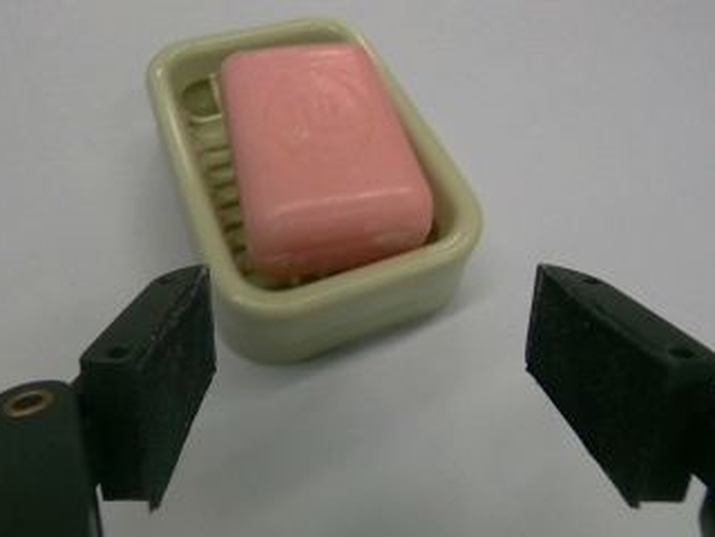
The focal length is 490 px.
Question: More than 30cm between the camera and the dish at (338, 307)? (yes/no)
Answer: no

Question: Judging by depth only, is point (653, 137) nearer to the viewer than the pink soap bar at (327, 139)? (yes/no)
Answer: no

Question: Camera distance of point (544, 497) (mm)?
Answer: 141mm

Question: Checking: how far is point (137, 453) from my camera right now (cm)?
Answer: 6.7cm

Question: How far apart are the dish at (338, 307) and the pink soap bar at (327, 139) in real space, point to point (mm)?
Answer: 48mm

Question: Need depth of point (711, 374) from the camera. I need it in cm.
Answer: 7.0cm

